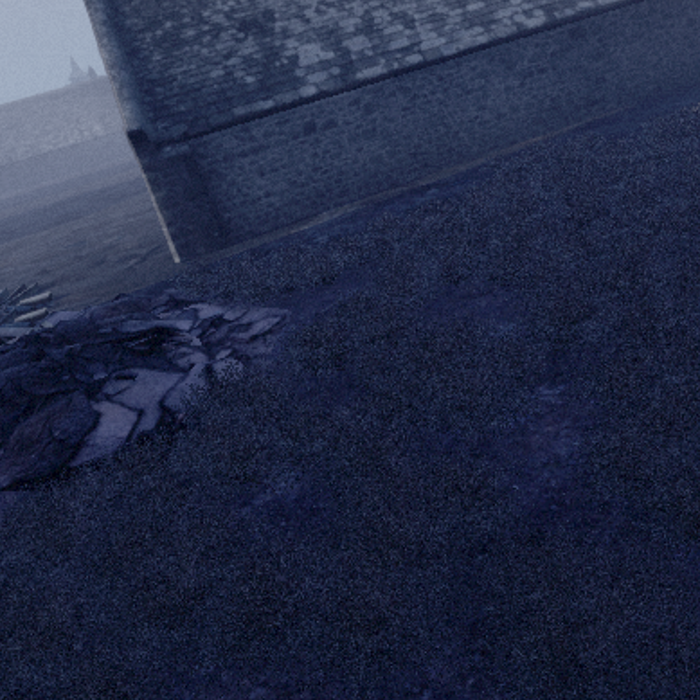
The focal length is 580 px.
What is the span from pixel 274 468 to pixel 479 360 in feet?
7.80

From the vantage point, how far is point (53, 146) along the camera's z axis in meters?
67.1

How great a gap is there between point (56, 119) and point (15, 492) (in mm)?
75127

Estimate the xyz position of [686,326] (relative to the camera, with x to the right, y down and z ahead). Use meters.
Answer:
(3.51, -0.24, 5.96)

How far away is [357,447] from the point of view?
17.9 feet

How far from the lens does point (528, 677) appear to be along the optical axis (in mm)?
3131

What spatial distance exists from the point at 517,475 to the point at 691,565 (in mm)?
1515

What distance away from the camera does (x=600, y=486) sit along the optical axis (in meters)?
4.32

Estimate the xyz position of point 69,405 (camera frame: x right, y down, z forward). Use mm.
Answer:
(-3626, 726, 7489)

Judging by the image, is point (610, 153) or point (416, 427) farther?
point (610, 153)

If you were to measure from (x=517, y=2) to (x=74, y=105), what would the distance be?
68108mm

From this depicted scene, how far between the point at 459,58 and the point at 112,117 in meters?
64.9

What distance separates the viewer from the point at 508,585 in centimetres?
376

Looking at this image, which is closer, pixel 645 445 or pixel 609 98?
pixel 645 445

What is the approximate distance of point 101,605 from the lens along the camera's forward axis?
4.44 m

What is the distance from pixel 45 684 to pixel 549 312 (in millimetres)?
5843

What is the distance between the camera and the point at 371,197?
15.9 m

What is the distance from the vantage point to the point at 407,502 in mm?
4393

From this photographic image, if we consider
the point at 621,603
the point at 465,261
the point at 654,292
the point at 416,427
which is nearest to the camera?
the point at 621,603

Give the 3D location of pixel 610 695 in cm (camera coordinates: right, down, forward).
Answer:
(134, 177, 293)

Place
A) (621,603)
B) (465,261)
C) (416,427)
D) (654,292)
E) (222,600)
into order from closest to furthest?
(621,603)
(222,600)
(416,427)
(654,292)
(465,261)

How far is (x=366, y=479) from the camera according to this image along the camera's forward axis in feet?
16.3

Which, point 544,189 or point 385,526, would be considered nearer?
point 385,526
